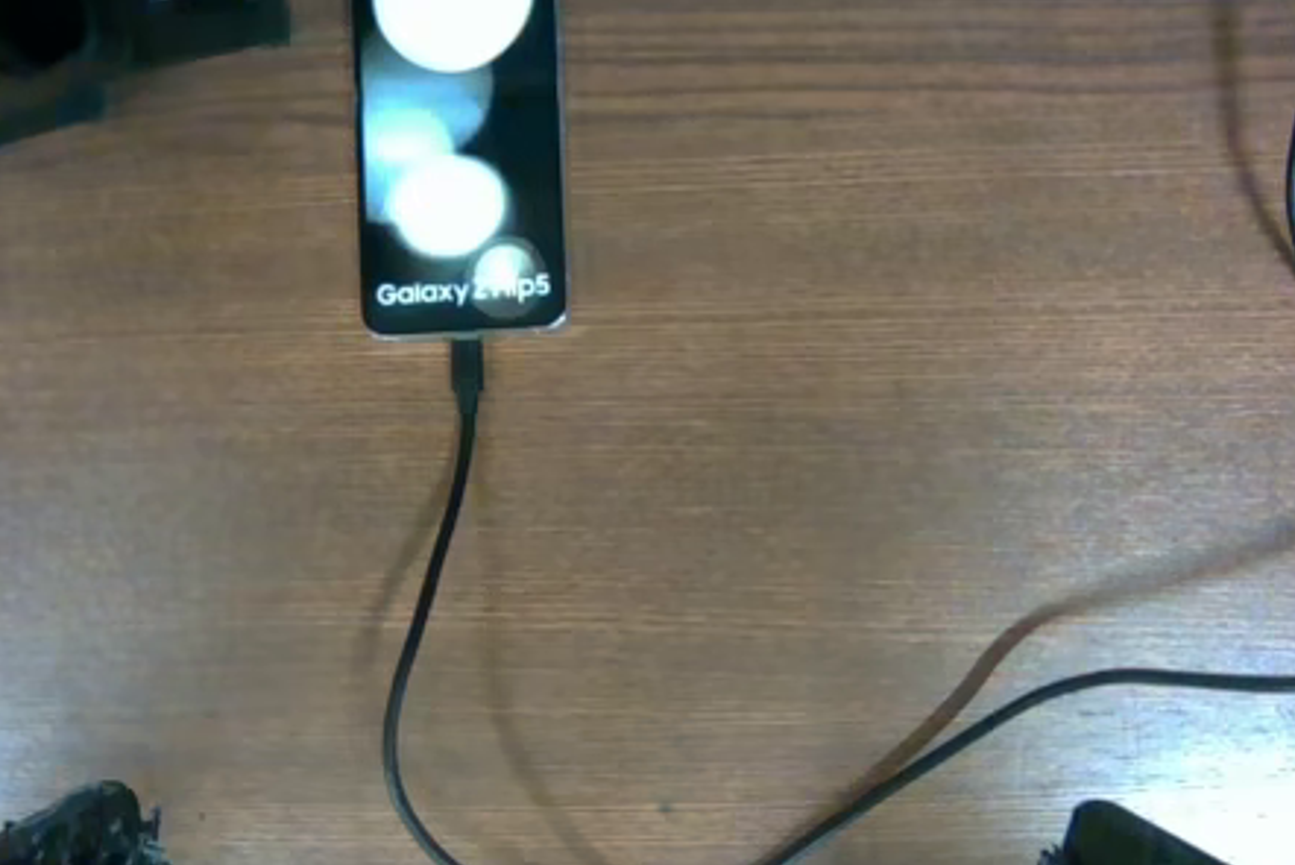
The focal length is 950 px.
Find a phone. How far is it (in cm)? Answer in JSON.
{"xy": [452, 24], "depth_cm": 32.9}
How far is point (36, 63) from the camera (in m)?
0.22
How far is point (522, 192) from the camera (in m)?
0.33
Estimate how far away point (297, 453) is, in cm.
33.3
